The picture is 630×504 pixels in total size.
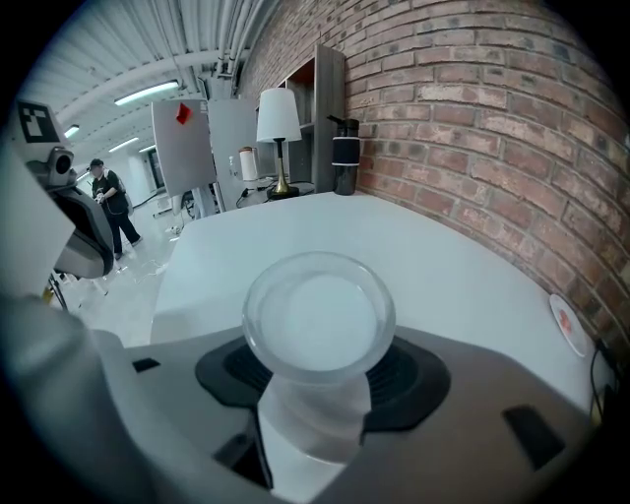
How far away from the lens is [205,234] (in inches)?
10.78

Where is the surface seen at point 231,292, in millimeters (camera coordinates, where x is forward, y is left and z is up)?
(161, 106, -49)

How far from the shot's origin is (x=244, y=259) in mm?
213

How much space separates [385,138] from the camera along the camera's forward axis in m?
0.383

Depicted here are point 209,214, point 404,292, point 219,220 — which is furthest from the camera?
point 209,214

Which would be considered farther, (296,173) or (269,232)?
(296,173)

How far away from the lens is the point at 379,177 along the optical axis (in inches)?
18.17

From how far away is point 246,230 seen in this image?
28.6 cm

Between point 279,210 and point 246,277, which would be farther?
point 279,210

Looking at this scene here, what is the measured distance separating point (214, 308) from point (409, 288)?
23.5cm

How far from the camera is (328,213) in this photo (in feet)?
1.183

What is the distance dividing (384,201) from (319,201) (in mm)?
220

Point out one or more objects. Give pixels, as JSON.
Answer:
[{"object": "cup", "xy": [317, 315]}]

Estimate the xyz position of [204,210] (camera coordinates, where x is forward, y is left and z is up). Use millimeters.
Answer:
(1384, 1282, 465)

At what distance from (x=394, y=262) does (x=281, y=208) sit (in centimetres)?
31.0

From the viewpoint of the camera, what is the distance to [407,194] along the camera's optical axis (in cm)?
39.9

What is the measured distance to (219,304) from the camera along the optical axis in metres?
0.146

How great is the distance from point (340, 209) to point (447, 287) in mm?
300
